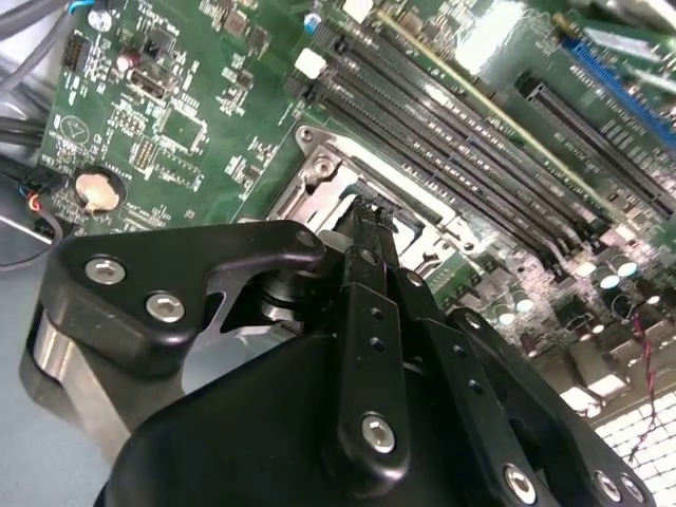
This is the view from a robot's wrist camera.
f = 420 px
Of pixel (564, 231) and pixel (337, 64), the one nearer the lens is pixel (337, 64).
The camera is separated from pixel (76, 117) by 179 mm.
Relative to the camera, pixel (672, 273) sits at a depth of 206 mm.
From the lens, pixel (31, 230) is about 207 mm away.
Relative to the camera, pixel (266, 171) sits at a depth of 188 mm.
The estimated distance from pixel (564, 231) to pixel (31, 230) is 259 mm.
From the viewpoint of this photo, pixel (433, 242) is 198 mm away.
